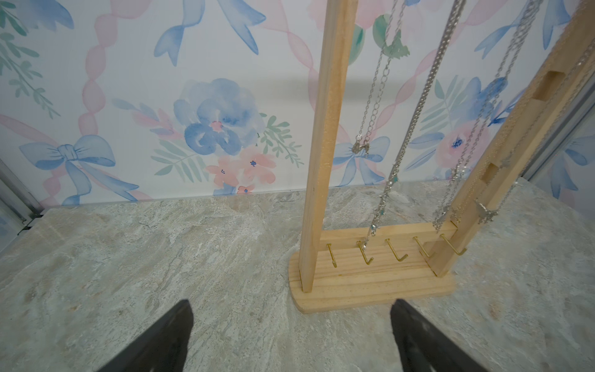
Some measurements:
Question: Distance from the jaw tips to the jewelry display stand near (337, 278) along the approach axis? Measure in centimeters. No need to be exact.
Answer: approximately 16 centimetres

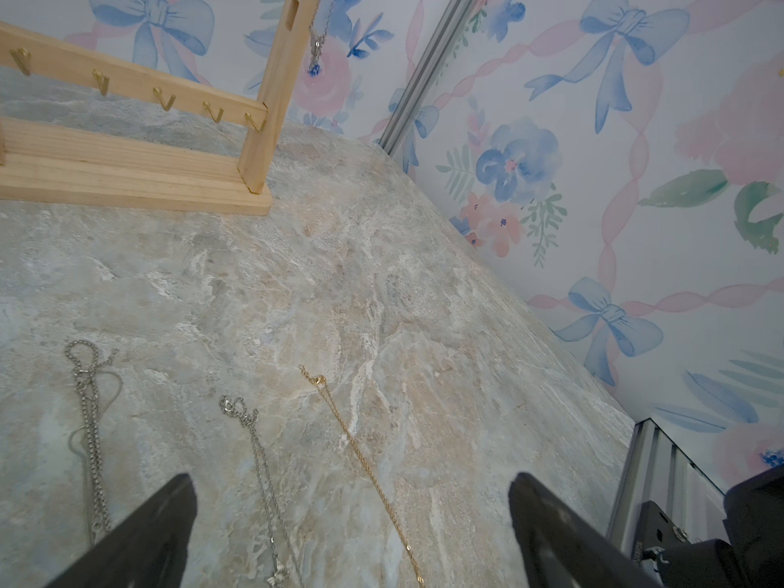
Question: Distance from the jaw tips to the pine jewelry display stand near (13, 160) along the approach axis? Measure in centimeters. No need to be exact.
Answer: approximately 21 centimetres

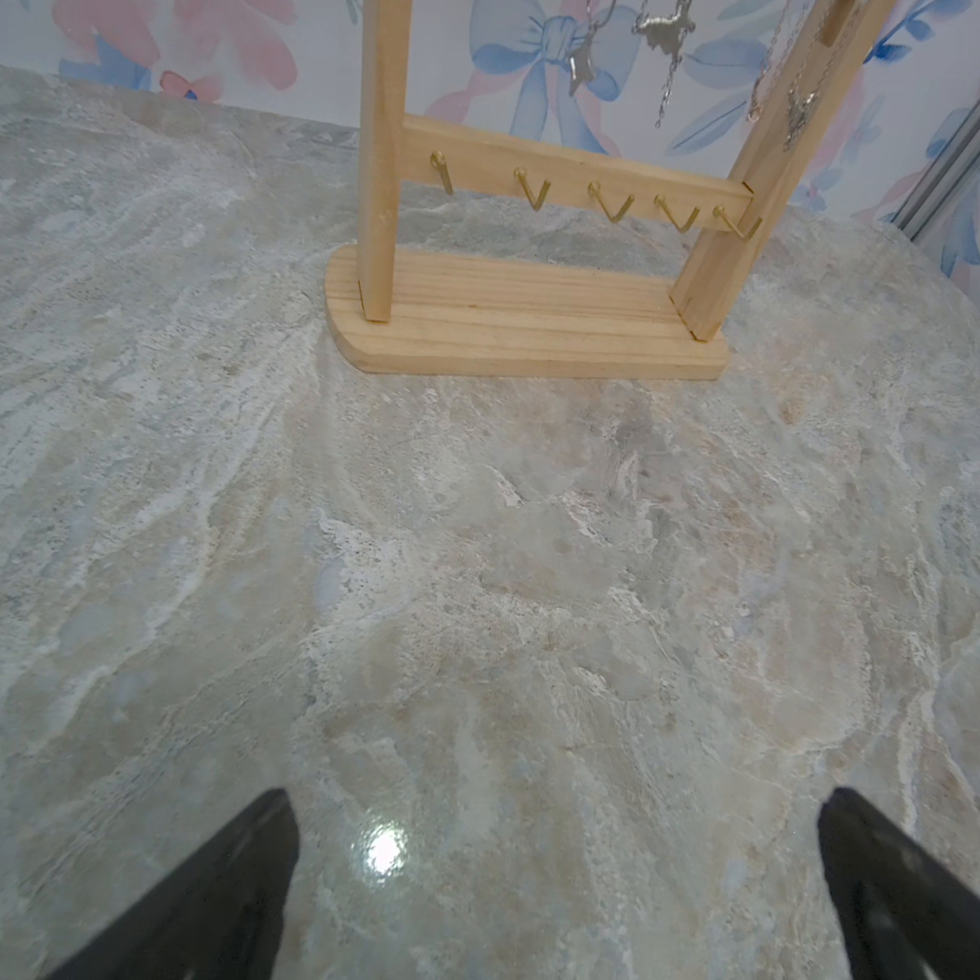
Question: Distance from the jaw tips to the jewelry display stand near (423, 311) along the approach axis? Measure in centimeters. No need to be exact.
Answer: approximately 25 centimetres

